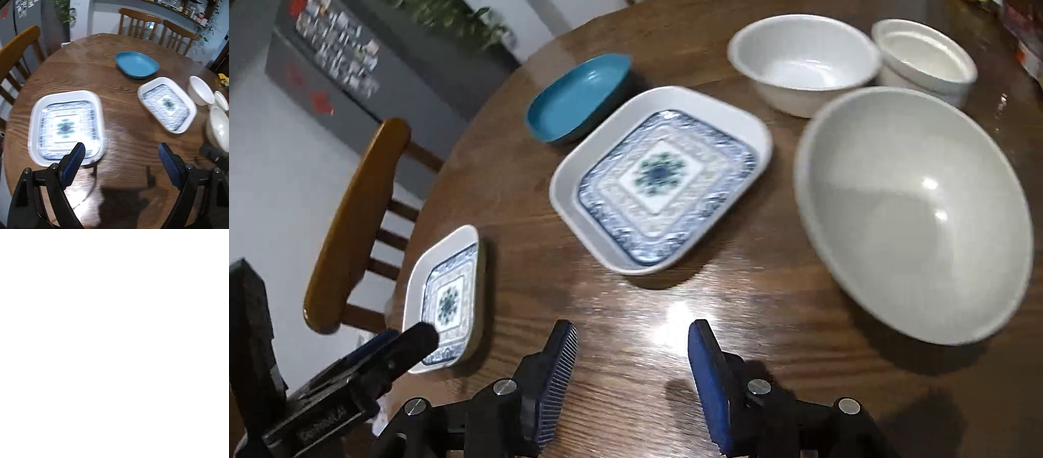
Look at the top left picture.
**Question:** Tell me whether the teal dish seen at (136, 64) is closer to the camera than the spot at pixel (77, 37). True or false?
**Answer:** True

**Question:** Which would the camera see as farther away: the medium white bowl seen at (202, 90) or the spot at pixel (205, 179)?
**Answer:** The medium white bowl seen at (202, 90)

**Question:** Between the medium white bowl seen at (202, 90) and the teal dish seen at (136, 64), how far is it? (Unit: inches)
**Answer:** 9.8 inches

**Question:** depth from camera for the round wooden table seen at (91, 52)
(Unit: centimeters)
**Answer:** 33.3 centimeters

